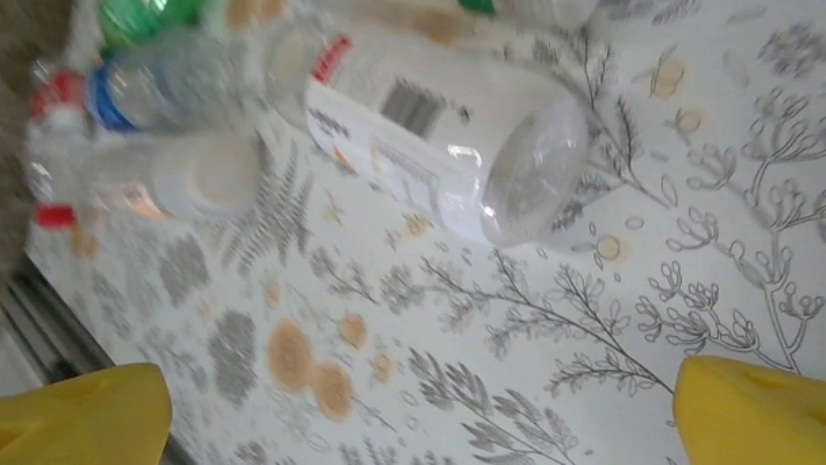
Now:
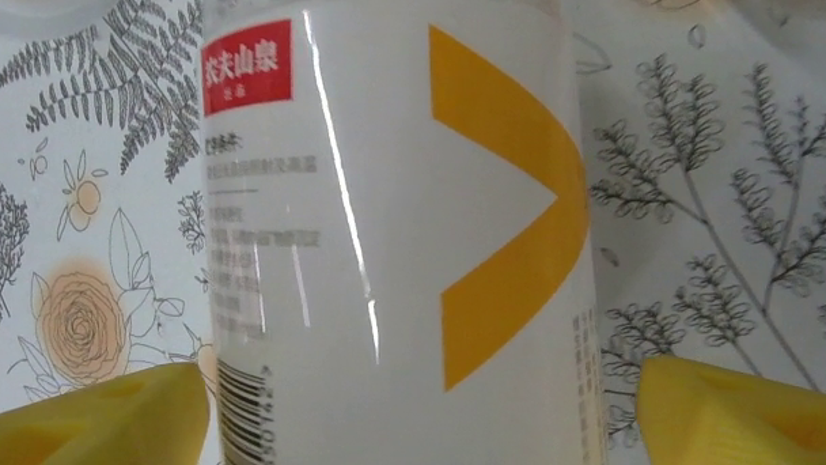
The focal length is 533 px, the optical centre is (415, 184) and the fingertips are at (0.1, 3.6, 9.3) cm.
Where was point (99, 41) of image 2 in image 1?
[256, 215]
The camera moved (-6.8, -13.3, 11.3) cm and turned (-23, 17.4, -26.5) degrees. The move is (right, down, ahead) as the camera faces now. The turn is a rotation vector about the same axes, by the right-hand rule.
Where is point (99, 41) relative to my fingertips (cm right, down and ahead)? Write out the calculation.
In image 1: (256, 215)
Lens distortion: small
With the camera's turn undone = (256, 215) rotated by (23, -17.4, 26.5) degrees = (93, -156)
Disparity in y = -156 - 41 = -197 px
Pixels from centre = -156 - 184 = -340 px
Depth = (focal length * move down - pixels from centre * move ahead) / disparity = (533 * (-13.3) - (-340) * 11.3) / (-197) = (-7088.9 - (-3842)) / (-197) = -3246.9 / (-197) = 16.5 cm
Right of the camera = (x - centre x) * depth / focal length = (99 - 415) * 16.5 / 533 = -9.8 cm
Down from the camera = (y - centre y) * depth / focal length = (41 - 184) * 16.5 / 533 = -4.4 cm
From the fingertips = (right, down, depth) - fingertips = (-9.8, -4.4, 16.5) - (0.1, 3.6, 9.3) = (-9.9, -8.0, 7.2) cm
Between the fingers? no
